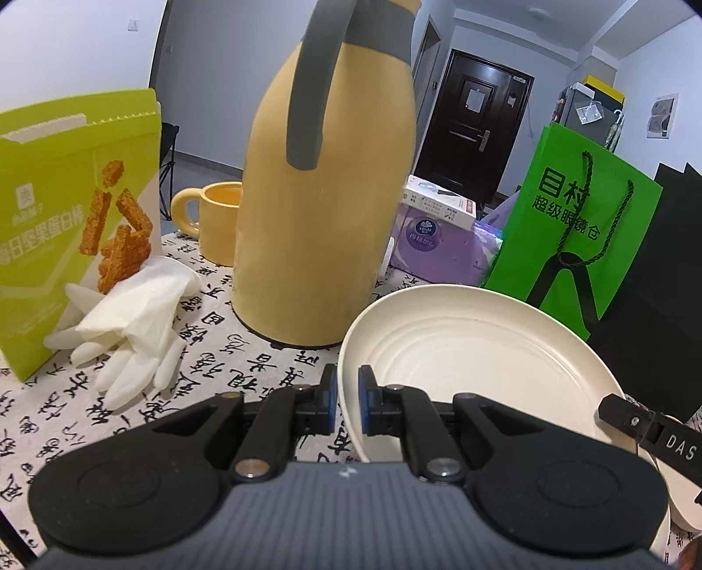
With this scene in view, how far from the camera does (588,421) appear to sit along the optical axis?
0.519ft

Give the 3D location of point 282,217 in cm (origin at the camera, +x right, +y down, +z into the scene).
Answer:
(-5.0, -4.9, 23.4)

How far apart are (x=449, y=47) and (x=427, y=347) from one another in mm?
5015

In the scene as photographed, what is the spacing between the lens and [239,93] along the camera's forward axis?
265.5cm

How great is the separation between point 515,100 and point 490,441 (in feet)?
16.235

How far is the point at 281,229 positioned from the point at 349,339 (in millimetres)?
109

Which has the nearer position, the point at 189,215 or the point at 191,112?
the point at 189,215

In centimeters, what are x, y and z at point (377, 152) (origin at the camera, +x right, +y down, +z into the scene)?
(1.8, -9.3, 21.7)

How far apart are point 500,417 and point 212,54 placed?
12.452 ft

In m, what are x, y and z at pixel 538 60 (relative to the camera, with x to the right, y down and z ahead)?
(2.574, -3.107, 3.165)

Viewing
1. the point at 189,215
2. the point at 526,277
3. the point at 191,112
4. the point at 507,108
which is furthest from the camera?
the point at 507,108

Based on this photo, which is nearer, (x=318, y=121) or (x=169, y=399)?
(x=318, y=121)

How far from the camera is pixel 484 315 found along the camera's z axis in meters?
0.234

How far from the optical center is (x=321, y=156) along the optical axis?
0.204 meters

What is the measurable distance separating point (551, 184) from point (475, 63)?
185.24 inches

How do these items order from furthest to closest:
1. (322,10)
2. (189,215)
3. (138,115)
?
(189,215) > (138,115) > (322,10)

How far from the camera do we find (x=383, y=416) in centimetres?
9.5

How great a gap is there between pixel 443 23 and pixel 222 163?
314.2 centimetres

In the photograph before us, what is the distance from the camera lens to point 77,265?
20.5 cm

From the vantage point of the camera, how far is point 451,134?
4.187m

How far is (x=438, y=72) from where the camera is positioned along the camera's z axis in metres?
3.698

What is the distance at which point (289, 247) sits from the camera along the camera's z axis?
0.245 m

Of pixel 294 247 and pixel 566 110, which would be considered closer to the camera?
pixel 294 247
